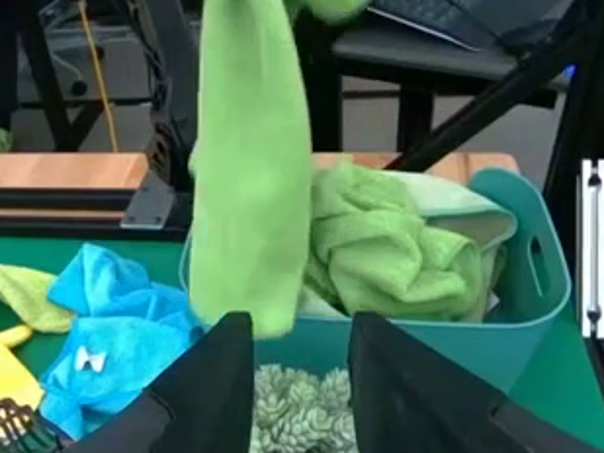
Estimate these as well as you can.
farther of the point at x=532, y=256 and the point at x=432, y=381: the point at x=532, y=256
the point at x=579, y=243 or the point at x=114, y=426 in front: the point at x=114, y=426
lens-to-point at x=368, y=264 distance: 435mm
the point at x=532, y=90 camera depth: 548mm
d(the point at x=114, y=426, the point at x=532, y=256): 496mm
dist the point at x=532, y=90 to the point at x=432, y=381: 518mm
